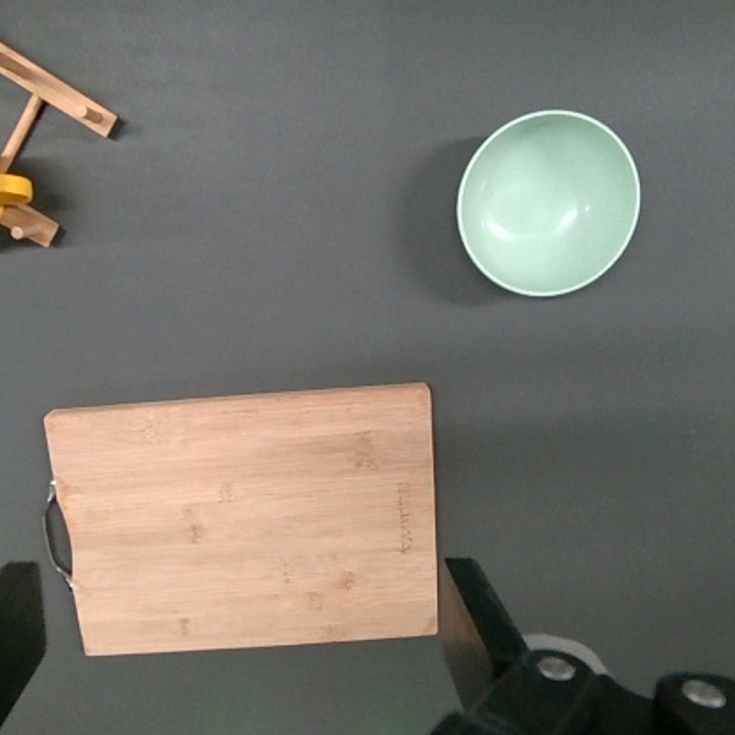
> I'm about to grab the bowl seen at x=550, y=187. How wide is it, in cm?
13.1 cm
